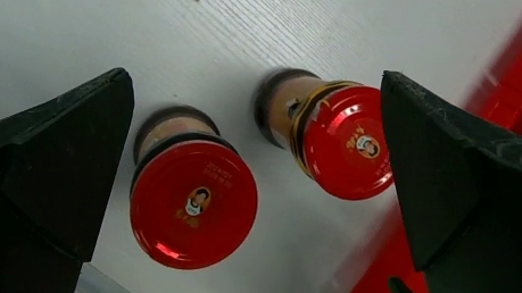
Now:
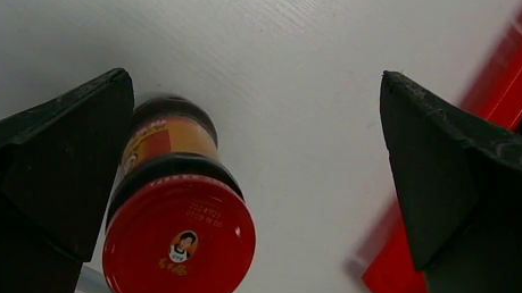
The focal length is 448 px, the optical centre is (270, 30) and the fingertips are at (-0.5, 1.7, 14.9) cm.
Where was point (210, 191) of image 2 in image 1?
[224, 155]
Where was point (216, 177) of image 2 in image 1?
[228, 147]
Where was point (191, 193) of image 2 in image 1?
[208, 154]
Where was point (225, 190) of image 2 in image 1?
[236, 157]
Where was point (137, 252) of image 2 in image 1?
[159, 202]
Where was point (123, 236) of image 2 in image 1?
[146, 191]
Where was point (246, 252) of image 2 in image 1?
[250, 213]
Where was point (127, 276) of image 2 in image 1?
[149, 223]
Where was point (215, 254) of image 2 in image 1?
[224, 211]
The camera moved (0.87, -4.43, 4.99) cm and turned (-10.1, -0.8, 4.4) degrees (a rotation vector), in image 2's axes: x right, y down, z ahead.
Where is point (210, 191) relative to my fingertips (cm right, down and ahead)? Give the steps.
Match in image 1: (224, 155)
Lens distortion: small
Without the rotation = (224, 155) rotated by (10.1, 0.8, -4.4) degrees = (238, 76)
Disparity in y = 76 - 191 = -115 px
Pixels from centre = 76 - 30 = 46 px
Depth = (focal length * move down - pixels from centre * move ahead) / disparity = (448 * (-4.43) - 46 * 4.99) / (-115) = (-1984.64 - 229.54) / (-115) = -2214.18 / (-115) = 19.3 cm
Right of the camera = (x - centre x) * depth / focal length = (210 - 270) * 19.3 / 448 = -2.6 cm
Down from the camera = (y - centre y) * depth / focal length = (191 - 30) * 19.3 / 448 = 6.9 cm
Offset = (right, down, depth) - fingertips = (-2.6, 6.9, 19.3) - (-0.5, 1.7, 14.9) = (-2.1, 5.2, 4.4) cm
Would the fingertips close on that exact spot? no
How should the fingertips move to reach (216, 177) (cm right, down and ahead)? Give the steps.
Match in image 1: (228, 147)
Lens distortion: small
Without the rotation = (228, 147) rotated by (10.1, 0.8, -4.4) degrees = (241, 68)
Disparity in y = 68 - 177 = -109 px
Pixels from centre = 68 - 30 = 38 px
Depth = (focal length * move down - pixels from centre * move ahead) / disparity = (448 * (-4.43) - 38 * 4.99) / (-109) = (-1984.64 - 189.62) / (-109) = -2174.26 / (-109) = 19.9 cm
Right of the camera = (x - centre x) * depth / focal length = (216 - 270) * 19.9 / 448 = -2.4 cm
Down from the camera = (y - centre y) * depth / focal length = (177 - 30) * 19.9 / 448 = 6.5 cm
Offset = (right, down, depth) - fingertips = (-2.4, 6.5, 19.9) - (-0.5, 1.7, 14.9) = (-1.9, 4.8, 5.0) cm
Would the fingertips close on that exact spot? no
